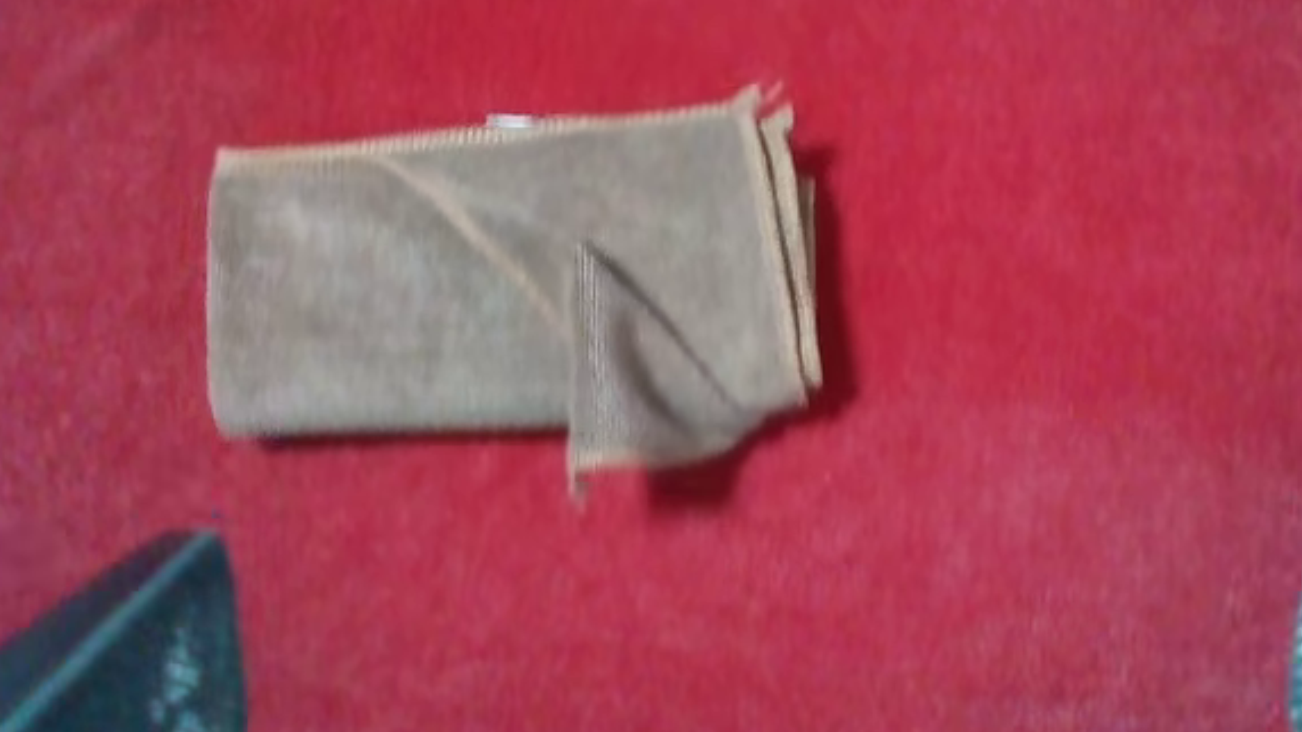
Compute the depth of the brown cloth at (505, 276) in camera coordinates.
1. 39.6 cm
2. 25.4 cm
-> 1. 39.6 cm
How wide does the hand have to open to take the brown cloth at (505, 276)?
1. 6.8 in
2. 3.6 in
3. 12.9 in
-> 2. 3.6 in
